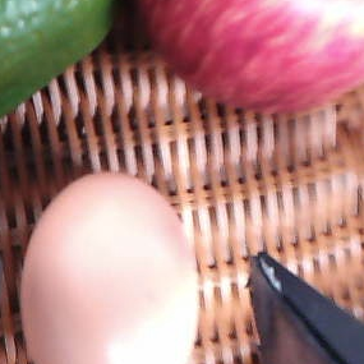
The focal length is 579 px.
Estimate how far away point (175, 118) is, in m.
0.175
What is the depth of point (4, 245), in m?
0.167
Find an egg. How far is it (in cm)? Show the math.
Pixel: (110, 293)
Endpoints: (21, 301), (198, 301)
Size in the image = 198 - 21 = 177 px
Actual size ≈ 4.3 cm
Depth = focal length · actual size / size in the image = 579 · 4.3 / 177 = 14.1 cm
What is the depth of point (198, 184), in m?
0.174
